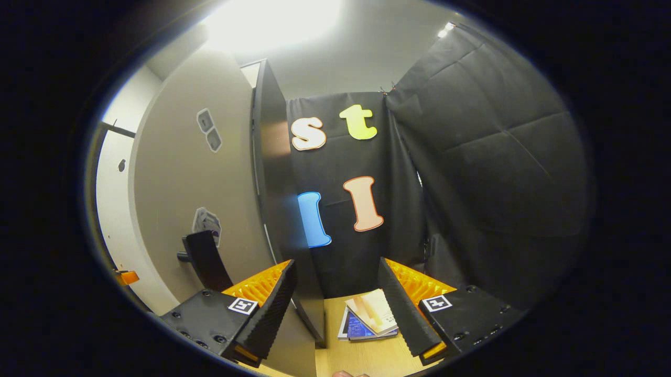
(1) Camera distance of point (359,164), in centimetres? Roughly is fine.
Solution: approx. 87 cm
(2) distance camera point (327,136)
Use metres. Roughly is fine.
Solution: approx. 0.88 m
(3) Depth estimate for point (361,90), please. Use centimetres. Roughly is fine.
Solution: approx. 99 cm
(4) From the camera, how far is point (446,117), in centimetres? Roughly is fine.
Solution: approx. 51 cm
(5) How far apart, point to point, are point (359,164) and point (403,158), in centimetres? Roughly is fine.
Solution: approx. 28 cm
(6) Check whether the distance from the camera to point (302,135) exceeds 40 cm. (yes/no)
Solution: yes
